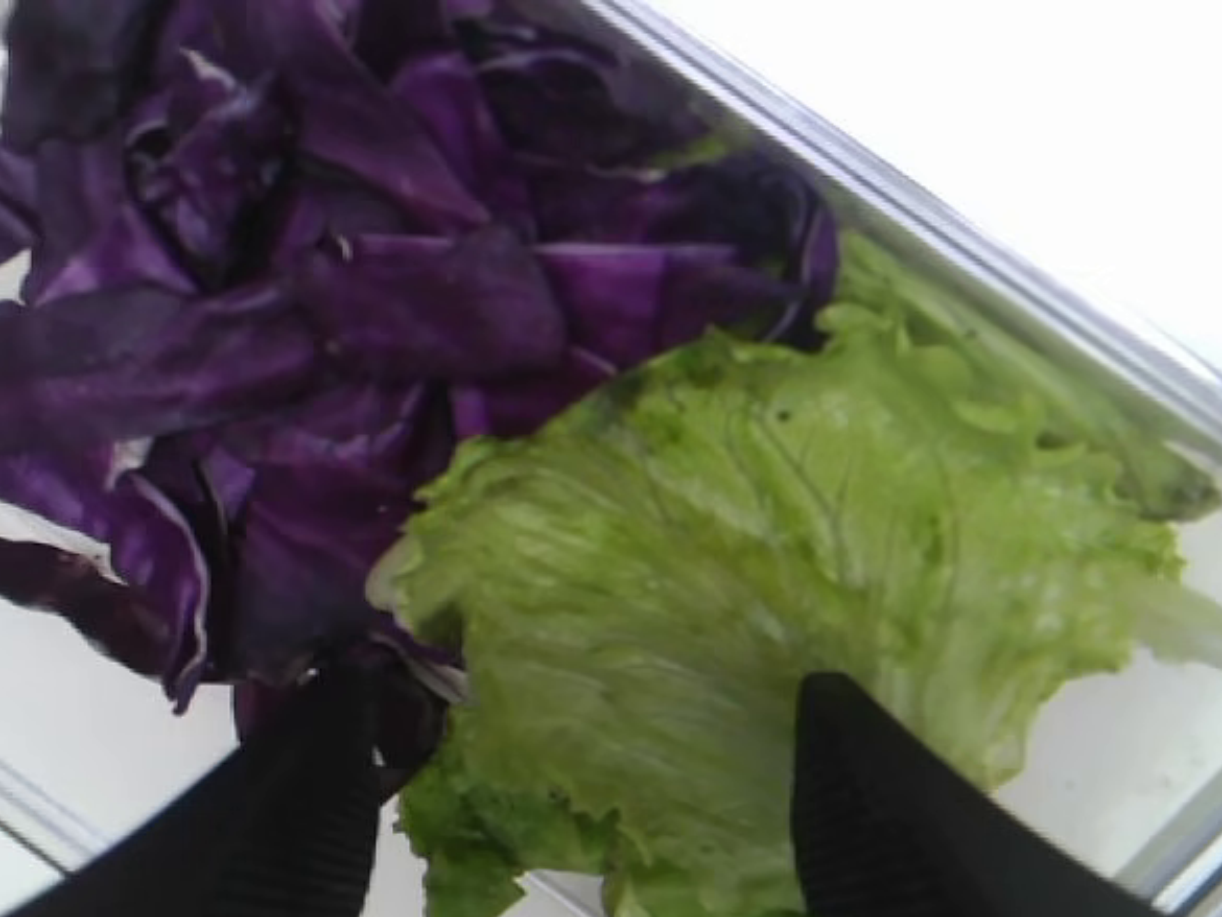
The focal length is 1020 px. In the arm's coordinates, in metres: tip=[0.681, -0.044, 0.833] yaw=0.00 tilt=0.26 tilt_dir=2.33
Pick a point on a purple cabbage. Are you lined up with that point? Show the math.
Purple cabbage: pixel (341, 239)
Where the gripper would land: (601, 636)
Error right in the image ≈ -0.037 m
Error up in the image ≈ 0.052 m
Image right, in the arm's axes = (cos(yaw), sin(yaw)) = (cos(0.00), sin(0.00)) = (1.000, 0.000)
Image up, in the arm's axes = (-sin(yaw), cos(yaw)) = (0.000, 1.000)
Move = error right × image right + error up × image up = -0.037 × (1.000, 0.000) + 0.052 × (0.000, 1.000) = (-0.037, 0.052) m
Goal = tip + move = (0.681, -0.044) + (-0.037, 0.052) = (0.644, 0.008) m
Length of the move = √((-0.037)² + 0.052²) = 0.064 m
Lined up (within 0.02 m)? 0.064 ≥ 0.02, so no
